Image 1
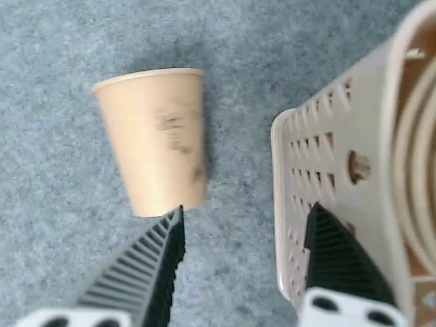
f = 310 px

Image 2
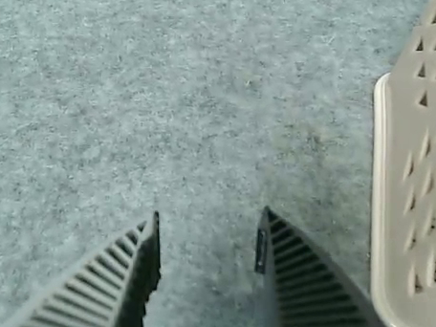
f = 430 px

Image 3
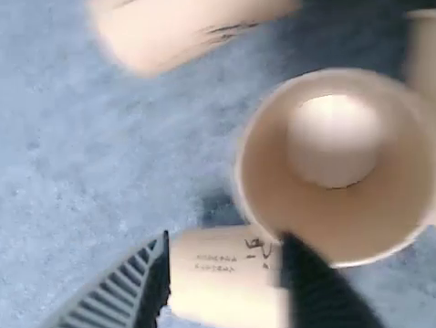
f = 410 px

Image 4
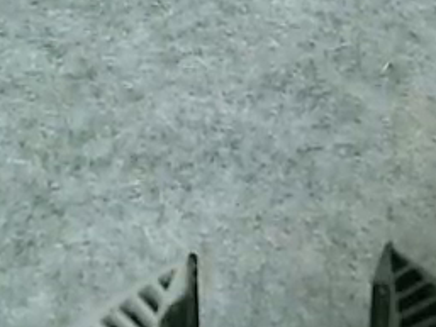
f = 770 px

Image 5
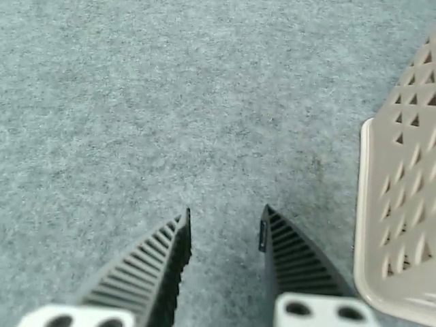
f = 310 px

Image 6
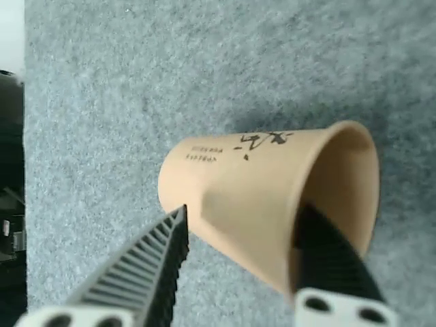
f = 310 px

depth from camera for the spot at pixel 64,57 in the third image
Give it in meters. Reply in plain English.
About 0.236m from the camera.
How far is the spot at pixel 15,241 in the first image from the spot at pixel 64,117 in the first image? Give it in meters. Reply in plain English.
Looks like 0.103m.
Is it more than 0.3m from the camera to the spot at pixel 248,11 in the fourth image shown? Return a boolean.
false
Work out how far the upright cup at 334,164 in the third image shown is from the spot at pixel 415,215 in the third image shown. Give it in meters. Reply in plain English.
About 0.062m, straight-line.
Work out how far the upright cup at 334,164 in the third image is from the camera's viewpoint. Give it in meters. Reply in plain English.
0.213m from the camera.
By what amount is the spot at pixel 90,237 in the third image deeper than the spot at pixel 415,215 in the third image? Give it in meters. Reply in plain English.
Around 0.099m, I think.
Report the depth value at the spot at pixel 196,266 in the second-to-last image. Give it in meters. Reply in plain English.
0.164m from the camera.
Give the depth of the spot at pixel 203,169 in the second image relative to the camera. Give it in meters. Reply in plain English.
About 0.189m.
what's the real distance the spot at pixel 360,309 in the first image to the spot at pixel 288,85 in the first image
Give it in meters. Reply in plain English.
0.158m or so.
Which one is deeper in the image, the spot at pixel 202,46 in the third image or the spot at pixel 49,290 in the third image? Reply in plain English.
I'd go with the spot at pixel 49,290 in the third image.
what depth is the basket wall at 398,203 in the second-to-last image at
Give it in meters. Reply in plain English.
About 0.144m from the camera.
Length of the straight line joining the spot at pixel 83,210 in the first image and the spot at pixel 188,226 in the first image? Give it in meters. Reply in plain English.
~0.076m
